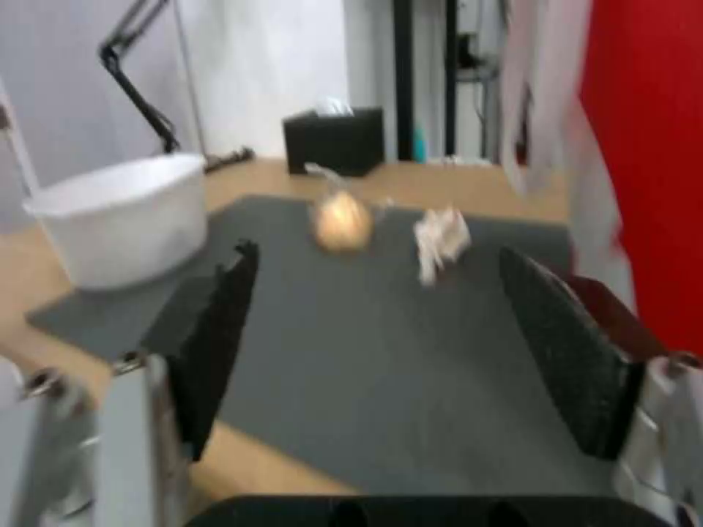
range to the surface at (265, 168): 92.8cm
the surface at (388, 317) range from camera: 36.9cm
lens-to-surface at (47, 176) distance: 100.5cm
the surface at (161, 109) depth (from camera): 112.0cm
the surface at (616, 277) z distance from camera: 19.8cm
